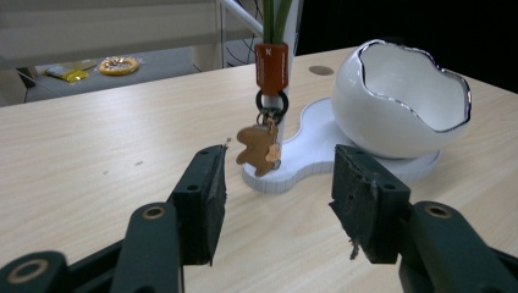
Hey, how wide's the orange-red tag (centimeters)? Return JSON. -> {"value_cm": 2.2}
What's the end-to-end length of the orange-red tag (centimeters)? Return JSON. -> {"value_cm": 3.7}
